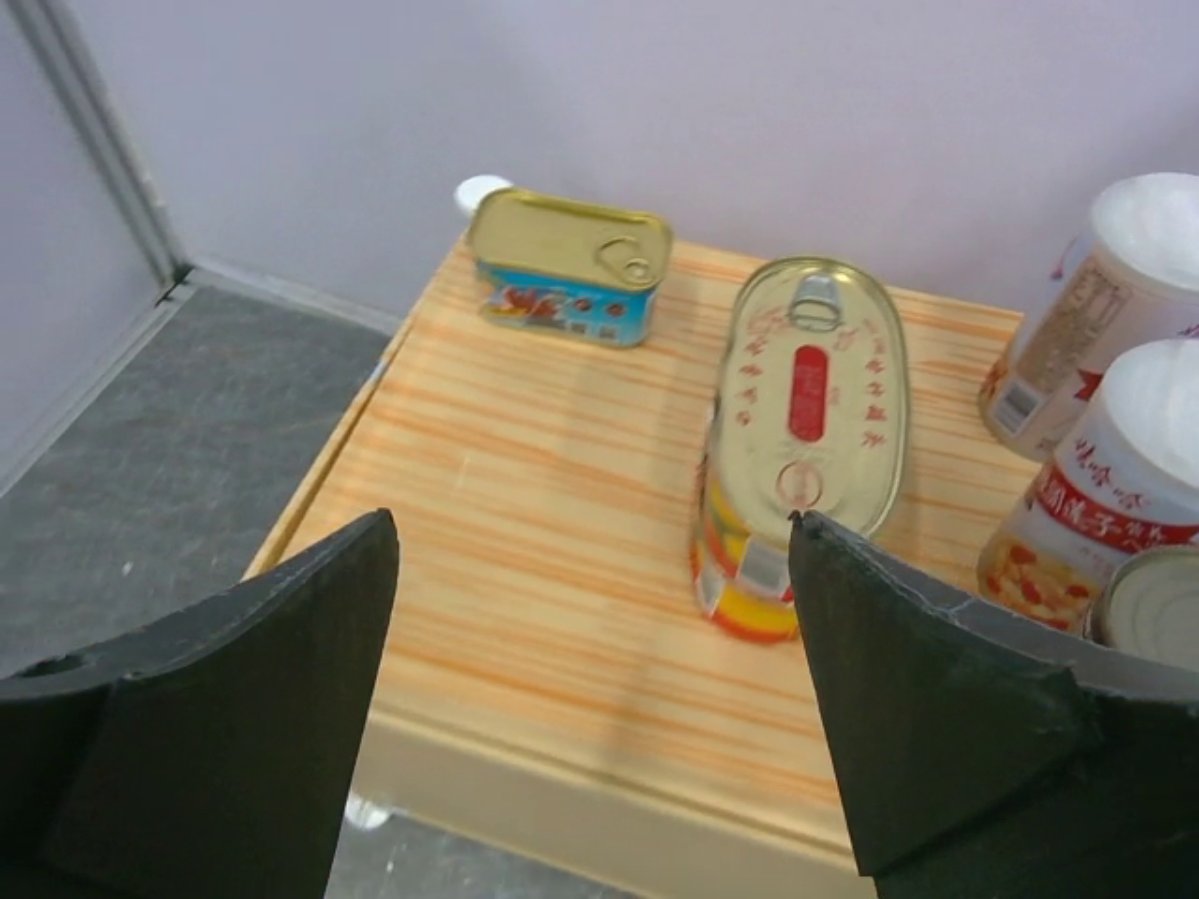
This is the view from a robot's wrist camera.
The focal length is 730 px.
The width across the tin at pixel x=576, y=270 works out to nine centimetres.
